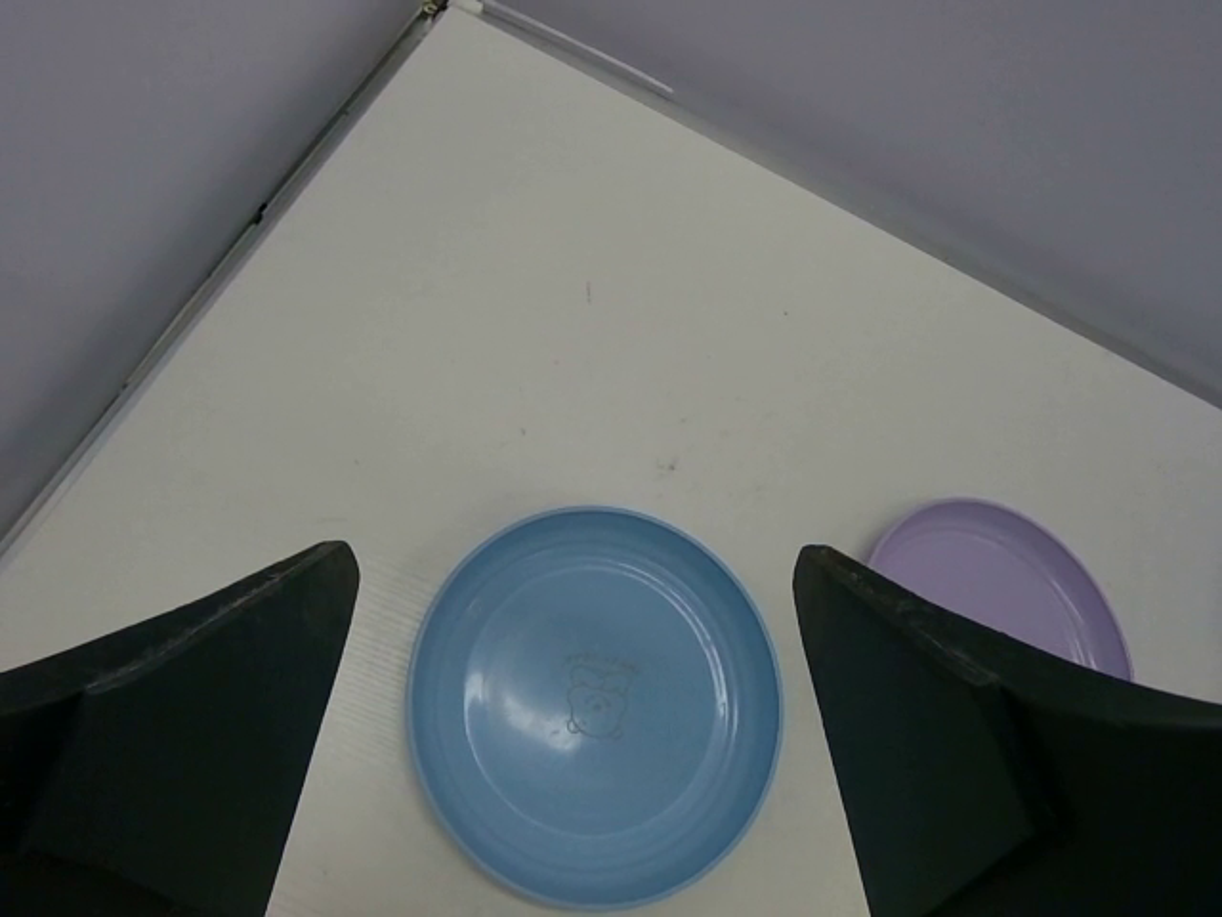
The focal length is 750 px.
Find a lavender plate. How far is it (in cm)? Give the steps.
Pixel: (1003, 574)
Endpoints: (896, 523), (1116, 619)
Size in the image = √((1116 − 896)² + (619 − 523)²) = 240 px
Actual size ≈ 16.2 cm
Distance from the camera = focal length × actual size / size in the image = 750 × 16.2 / 240 = 50.6 cm
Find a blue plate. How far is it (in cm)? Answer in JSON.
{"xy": [598, 705], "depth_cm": 39.5}
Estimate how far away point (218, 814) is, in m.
0.098
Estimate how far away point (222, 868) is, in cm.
9.9
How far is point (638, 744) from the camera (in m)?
0.393
